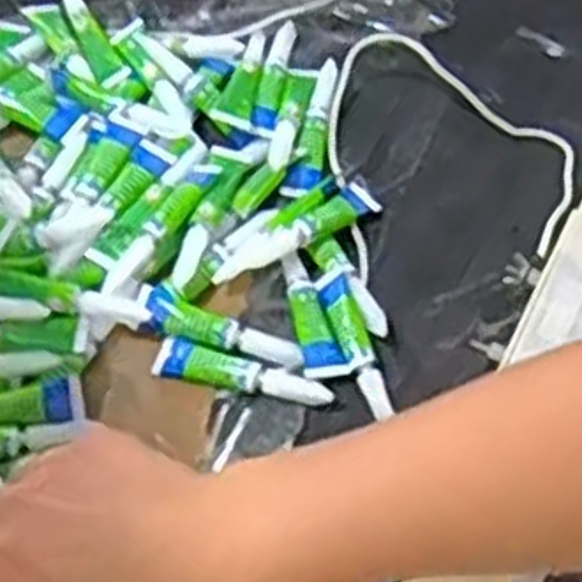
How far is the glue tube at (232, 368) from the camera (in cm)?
51.6
